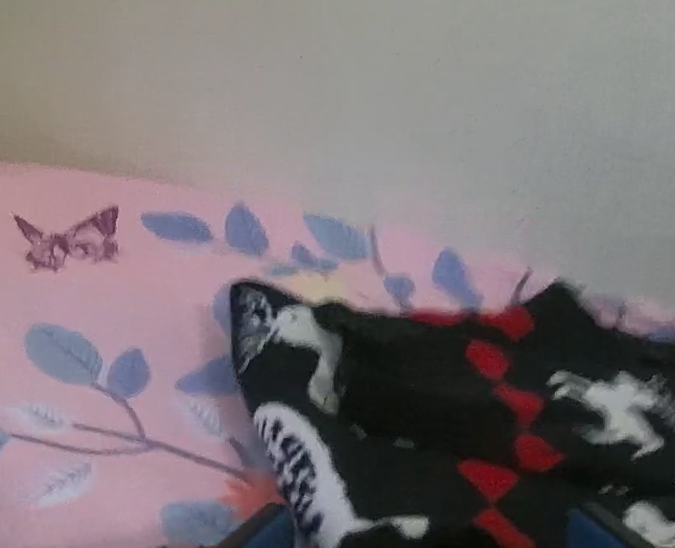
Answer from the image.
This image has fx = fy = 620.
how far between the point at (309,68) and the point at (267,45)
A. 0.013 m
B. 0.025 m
B.
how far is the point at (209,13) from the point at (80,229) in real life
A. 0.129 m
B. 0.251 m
A.
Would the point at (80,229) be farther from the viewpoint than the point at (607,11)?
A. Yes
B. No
A.
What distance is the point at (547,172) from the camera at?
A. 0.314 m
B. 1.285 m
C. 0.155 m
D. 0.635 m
A.
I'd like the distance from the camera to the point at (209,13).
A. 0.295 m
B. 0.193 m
A.
